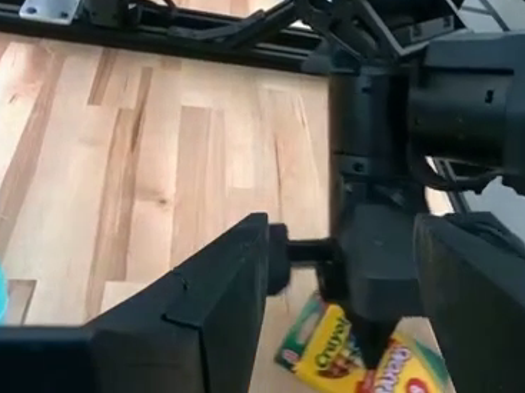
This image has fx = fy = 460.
| the box at (358, 362) offset from the gripper tips along pointing direction | 16 cm. |
| the box at (358, 362) sideways distance from gripper | Right 3 cm. |
| Image up/down needed from the gripper's centerline for the box at (358, 362) | Down. |
